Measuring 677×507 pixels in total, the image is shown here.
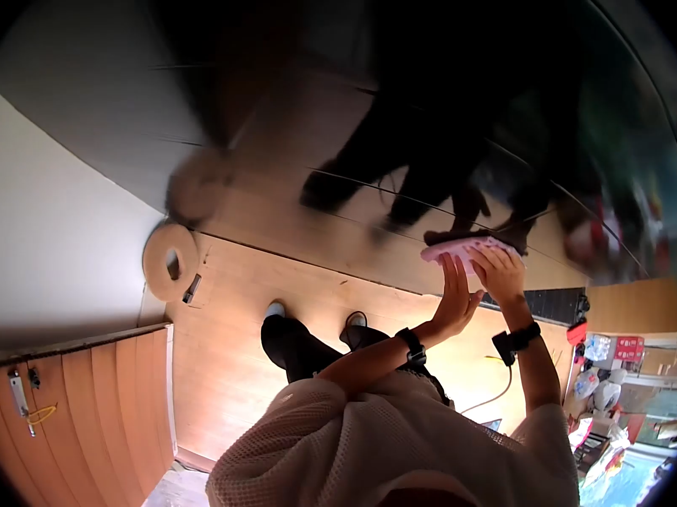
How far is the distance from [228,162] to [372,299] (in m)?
1.00

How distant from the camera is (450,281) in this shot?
0.44 m

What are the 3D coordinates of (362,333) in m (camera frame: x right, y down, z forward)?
(0.114, 0.376, 1.172)

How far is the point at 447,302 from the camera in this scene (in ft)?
1.46

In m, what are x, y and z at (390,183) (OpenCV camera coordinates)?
(0.161, -0.214, 0.770)

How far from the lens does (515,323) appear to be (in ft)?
1.22

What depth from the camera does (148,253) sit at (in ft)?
2.79

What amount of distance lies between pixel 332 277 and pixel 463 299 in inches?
35.53

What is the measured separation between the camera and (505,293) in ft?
1.29

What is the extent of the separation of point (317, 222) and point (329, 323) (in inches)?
19.83

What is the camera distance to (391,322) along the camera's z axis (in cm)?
132.0

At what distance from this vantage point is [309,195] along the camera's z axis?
1.22 meters

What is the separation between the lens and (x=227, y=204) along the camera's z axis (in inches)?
46.61

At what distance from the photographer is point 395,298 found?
1.34 m

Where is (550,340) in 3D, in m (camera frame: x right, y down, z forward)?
(1.685, 0.689, 1.471)

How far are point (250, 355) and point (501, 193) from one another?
214.8 centimetres
